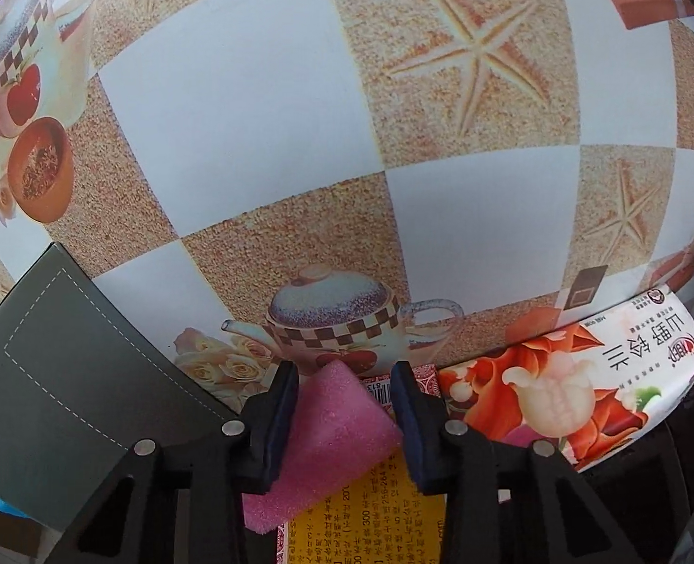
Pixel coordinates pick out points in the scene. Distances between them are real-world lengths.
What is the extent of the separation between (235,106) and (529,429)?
14.3cm

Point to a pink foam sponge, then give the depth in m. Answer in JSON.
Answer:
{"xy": [336, 431], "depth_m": 0.095}

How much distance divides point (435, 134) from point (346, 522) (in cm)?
13.4

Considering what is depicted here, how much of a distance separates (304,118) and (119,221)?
0.07 m

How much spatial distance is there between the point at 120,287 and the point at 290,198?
8.2cm

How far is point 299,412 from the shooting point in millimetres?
107

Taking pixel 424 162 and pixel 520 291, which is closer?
pixel 424 162

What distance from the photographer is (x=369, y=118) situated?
2.60 inches

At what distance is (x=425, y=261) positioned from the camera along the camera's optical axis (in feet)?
0.31

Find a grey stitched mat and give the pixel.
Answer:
[70, 392]

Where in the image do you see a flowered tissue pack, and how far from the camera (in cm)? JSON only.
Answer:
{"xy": [572, 392], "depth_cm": 9.3}

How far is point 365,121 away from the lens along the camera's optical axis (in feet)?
0.22

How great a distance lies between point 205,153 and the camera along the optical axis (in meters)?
0.07

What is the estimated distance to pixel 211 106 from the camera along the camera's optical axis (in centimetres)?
6.1

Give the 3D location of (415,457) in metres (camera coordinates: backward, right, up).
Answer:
(-0.074, 0.020, -0.049)

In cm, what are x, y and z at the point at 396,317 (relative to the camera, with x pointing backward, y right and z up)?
(-11.0, 1.8, -1.3)

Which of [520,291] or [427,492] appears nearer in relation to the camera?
[427,492]

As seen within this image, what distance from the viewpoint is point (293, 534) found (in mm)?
90

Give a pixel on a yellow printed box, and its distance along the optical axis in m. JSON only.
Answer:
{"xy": [376, 524], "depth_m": 0.086}

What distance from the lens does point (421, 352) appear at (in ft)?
0.41

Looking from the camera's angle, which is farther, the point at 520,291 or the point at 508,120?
the point at 520,291
